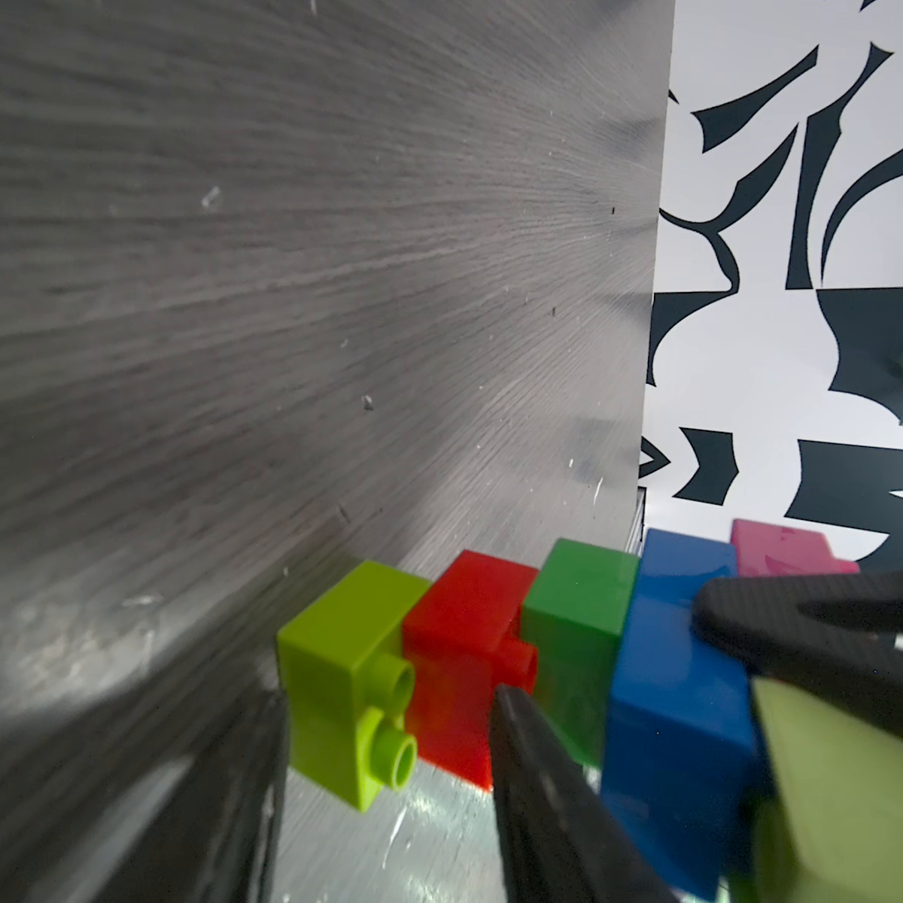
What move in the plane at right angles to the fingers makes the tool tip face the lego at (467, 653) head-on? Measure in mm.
Right: 16 mm and up: 14 mm.
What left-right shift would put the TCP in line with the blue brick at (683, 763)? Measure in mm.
Right: 46 mm.
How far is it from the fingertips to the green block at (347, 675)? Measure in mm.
15 mm.
